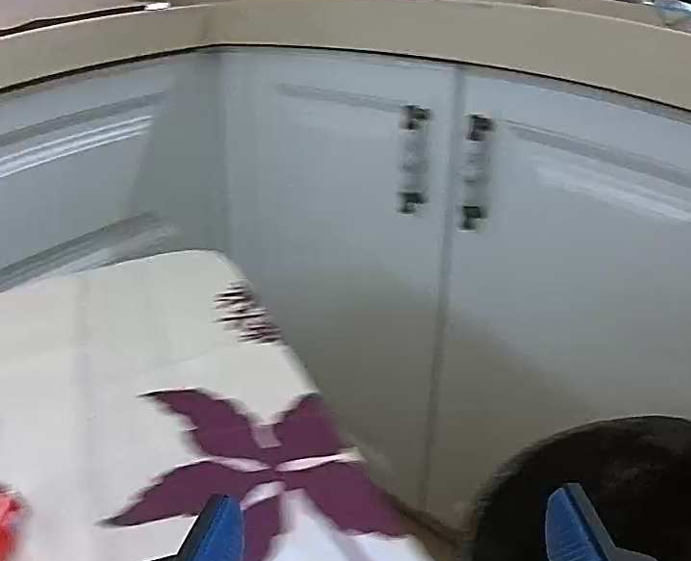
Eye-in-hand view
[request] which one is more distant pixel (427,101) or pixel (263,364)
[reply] Pixel (427,101)
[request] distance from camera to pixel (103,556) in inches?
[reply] 7.3 in
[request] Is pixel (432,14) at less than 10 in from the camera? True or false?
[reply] False
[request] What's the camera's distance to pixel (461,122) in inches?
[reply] 22.5 in
